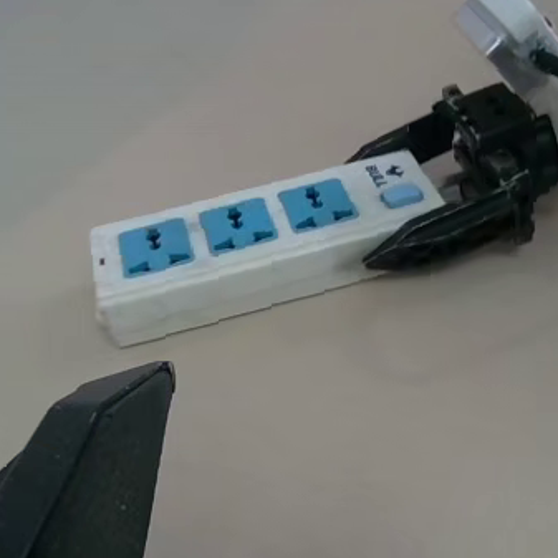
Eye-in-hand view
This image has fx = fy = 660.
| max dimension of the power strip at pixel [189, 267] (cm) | 16.8 |
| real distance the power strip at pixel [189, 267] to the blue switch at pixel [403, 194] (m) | 0.109 |
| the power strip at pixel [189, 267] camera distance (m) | 0.301 |
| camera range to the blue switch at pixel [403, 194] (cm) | 31.9 |
